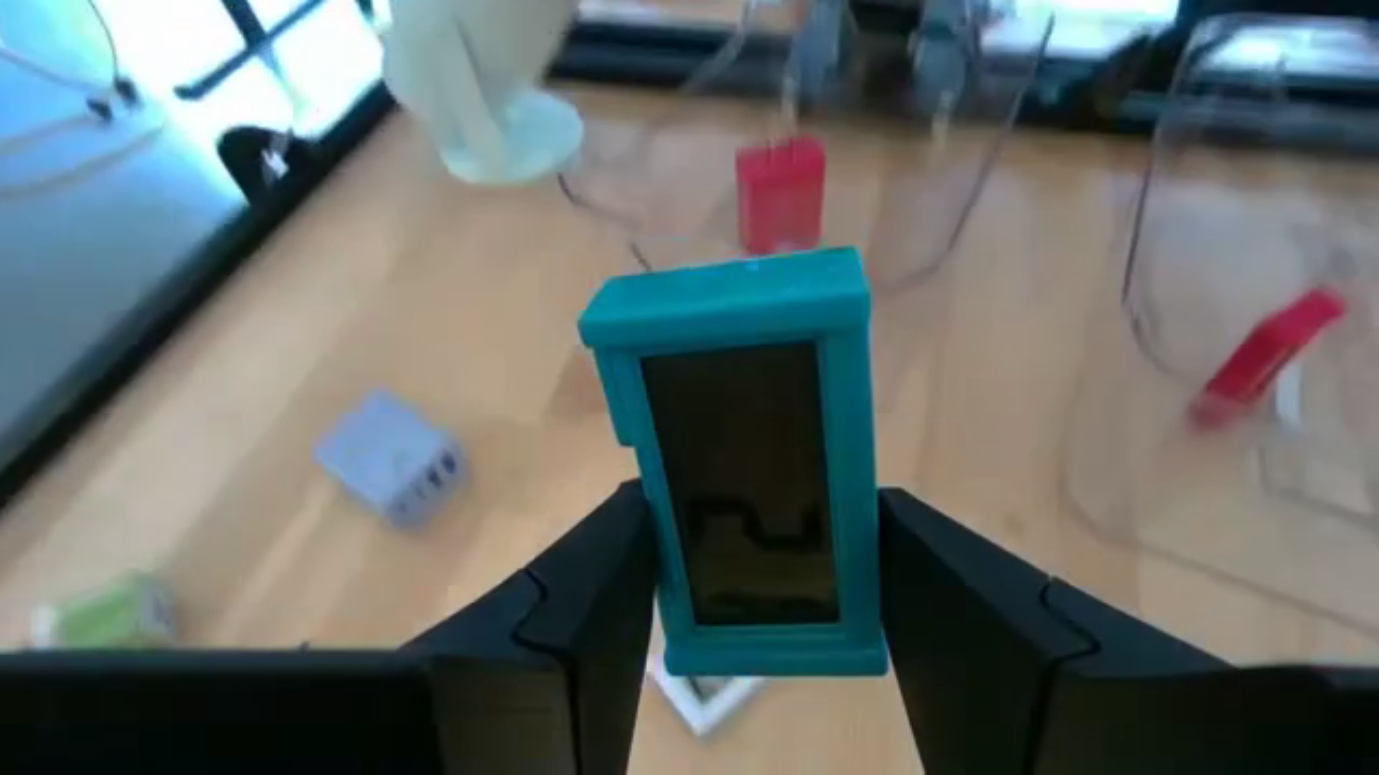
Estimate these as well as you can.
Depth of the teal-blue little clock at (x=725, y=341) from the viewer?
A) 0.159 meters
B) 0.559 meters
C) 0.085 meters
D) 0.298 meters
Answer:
C
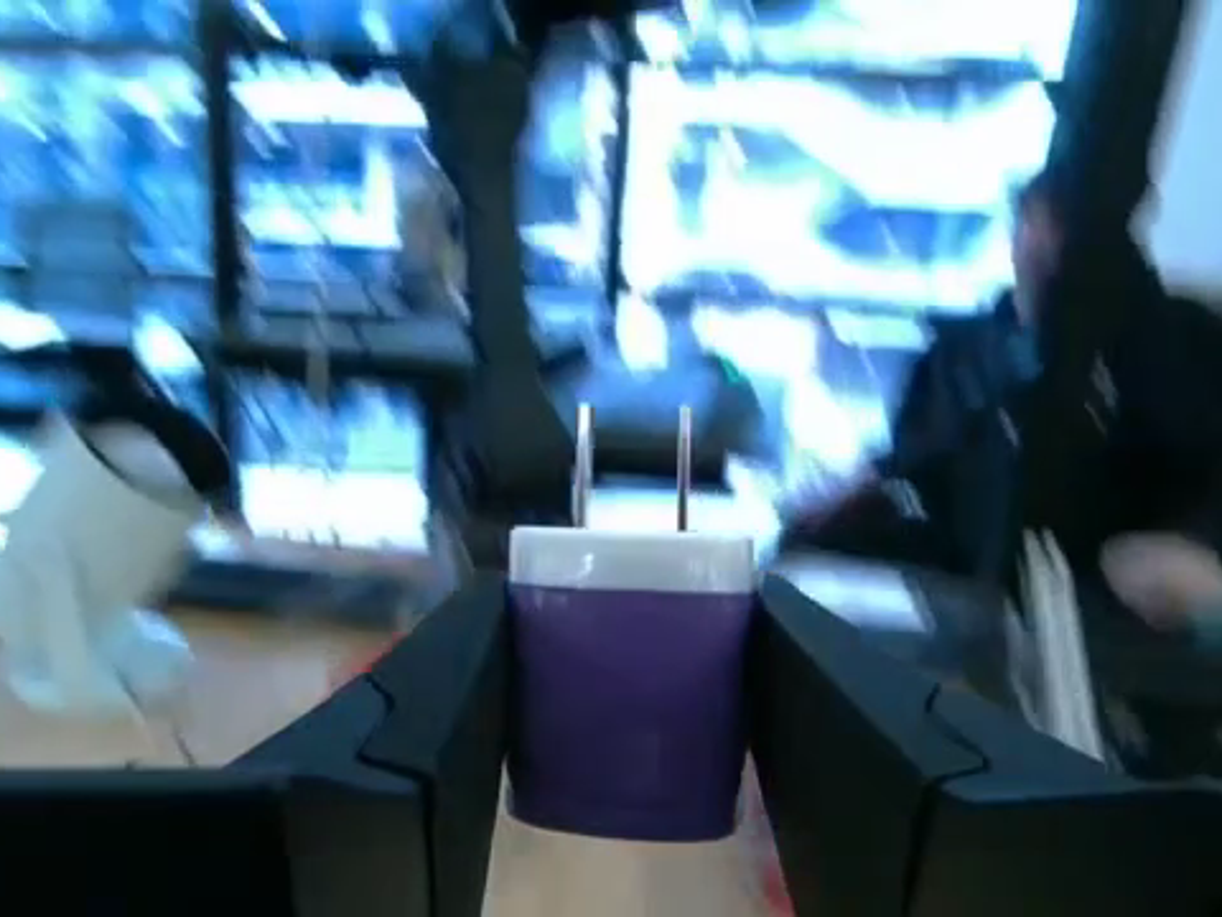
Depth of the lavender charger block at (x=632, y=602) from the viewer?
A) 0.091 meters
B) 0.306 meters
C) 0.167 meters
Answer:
A
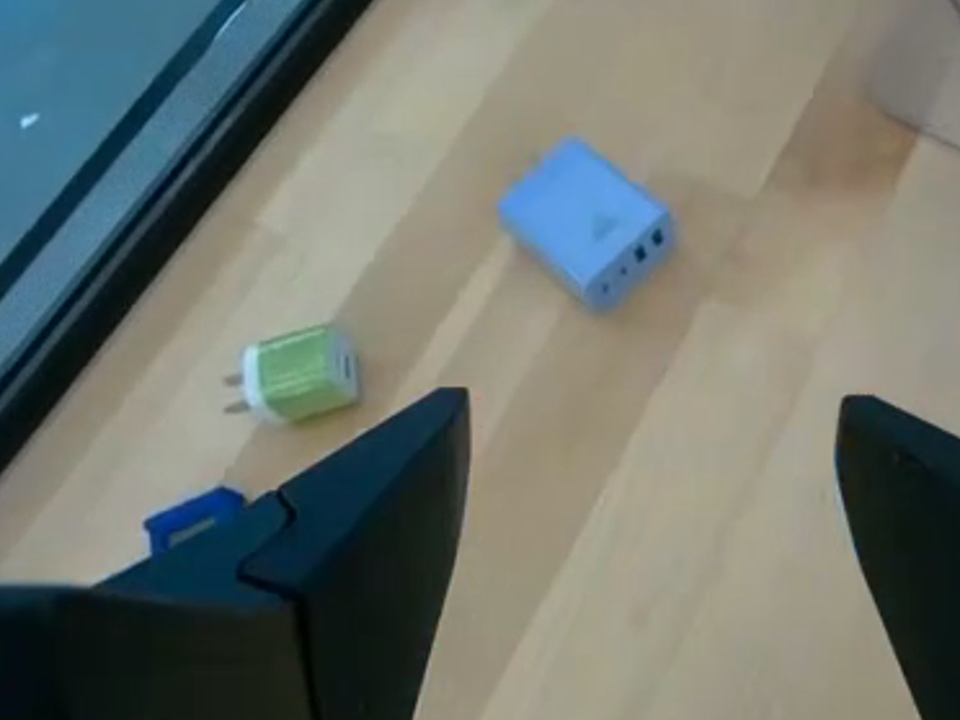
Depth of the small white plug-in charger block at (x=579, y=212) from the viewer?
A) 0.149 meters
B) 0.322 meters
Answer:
B
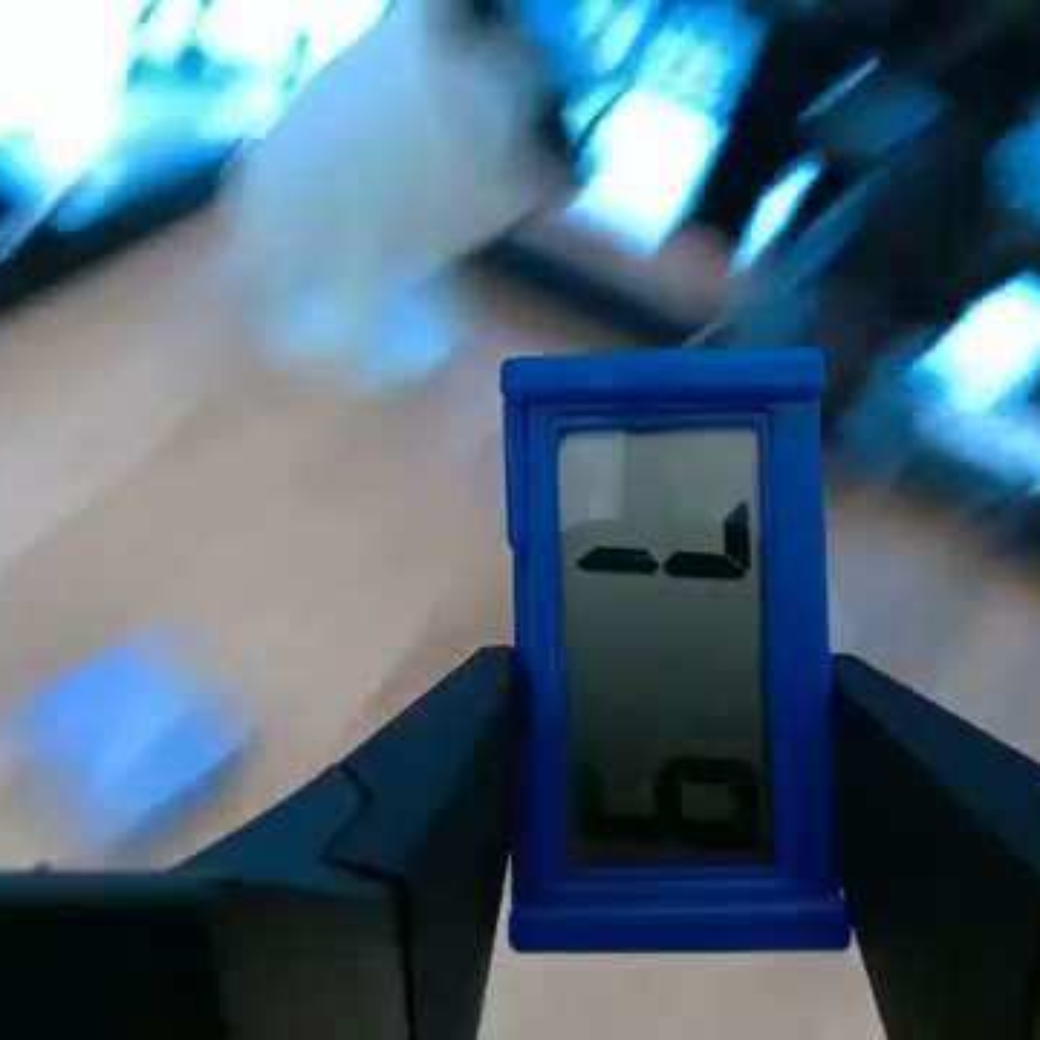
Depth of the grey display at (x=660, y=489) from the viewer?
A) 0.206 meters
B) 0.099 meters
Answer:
B
